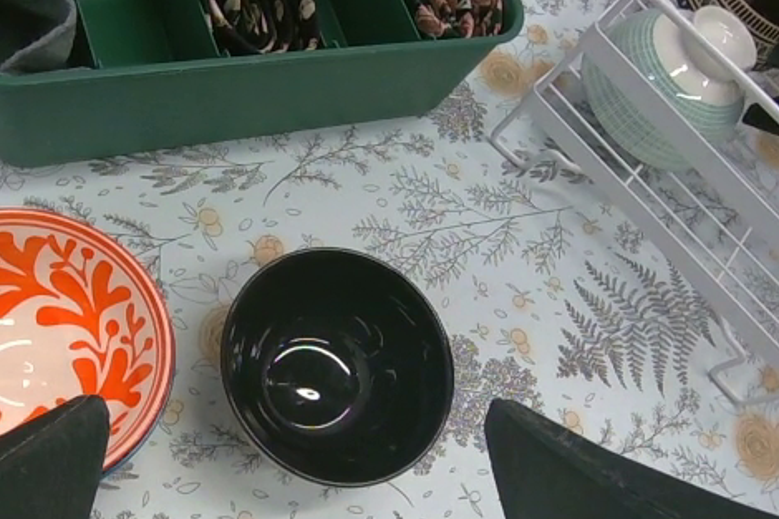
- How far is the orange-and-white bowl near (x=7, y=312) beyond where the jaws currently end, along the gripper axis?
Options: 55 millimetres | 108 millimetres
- 108 millimetres
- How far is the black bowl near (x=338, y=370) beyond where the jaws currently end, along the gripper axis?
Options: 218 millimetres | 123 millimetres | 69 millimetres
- 123 millimetres
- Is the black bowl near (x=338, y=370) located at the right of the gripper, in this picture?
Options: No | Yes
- Yes
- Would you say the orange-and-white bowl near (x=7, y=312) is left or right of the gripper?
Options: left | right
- left
